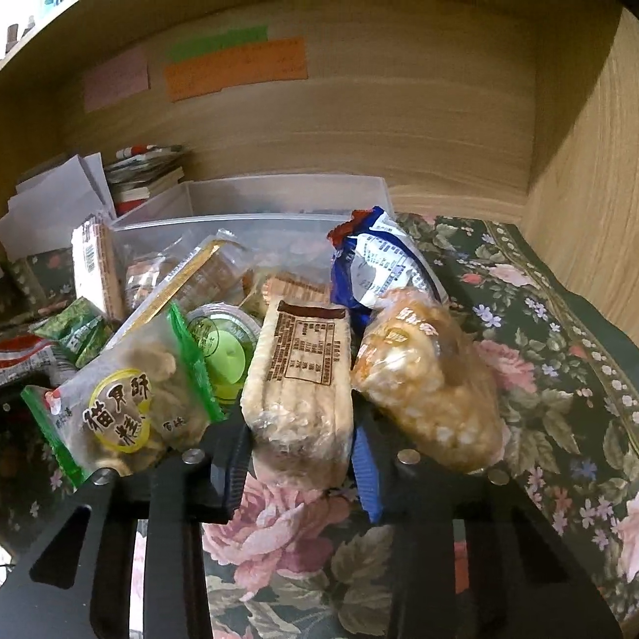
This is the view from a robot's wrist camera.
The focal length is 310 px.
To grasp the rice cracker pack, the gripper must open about 3.7 cm.
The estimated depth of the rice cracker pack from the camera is 10.5 cm.
